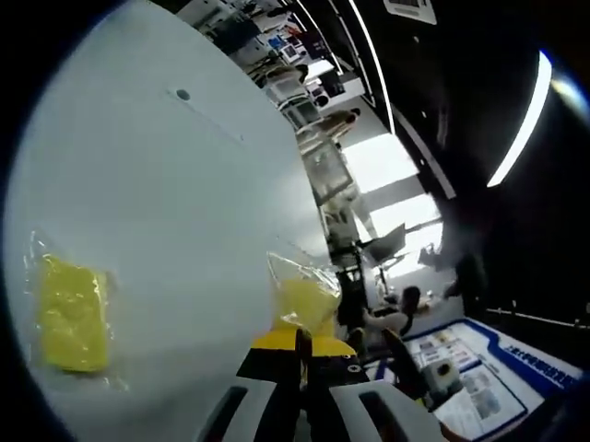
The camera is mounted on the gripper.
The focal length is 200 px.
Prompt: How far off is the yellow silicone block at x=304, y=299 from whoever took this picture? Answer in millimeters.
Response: 114 mm

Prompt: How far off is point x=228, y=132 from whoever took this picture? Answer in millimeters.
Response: 381 mm

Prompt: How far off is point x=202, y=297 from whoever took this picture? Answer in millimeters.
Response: 225 mm

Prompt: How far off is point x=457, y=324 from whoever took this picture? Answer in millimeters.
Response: 2535 mm

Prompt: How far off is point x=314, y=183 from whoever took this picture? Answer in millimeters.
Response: 1395 mm

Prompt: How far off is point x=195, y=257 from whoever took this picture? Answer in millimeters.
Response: 236 mm

